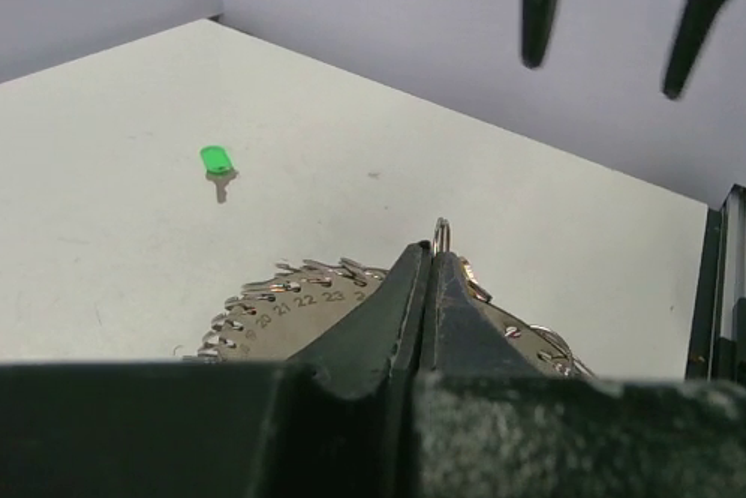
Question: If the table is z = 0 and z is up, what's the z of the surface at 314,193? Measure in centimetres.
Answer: It's 0.0 cm up.

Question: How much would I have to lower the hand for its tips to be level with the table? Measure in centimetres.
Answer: The tips are 23.0 cm up.

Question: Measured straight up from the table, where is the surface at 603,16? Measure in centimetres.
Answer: It's 14.6 cm up.

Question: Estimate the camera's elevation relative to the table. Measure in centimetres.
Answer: The camera is at 33.0 cm.

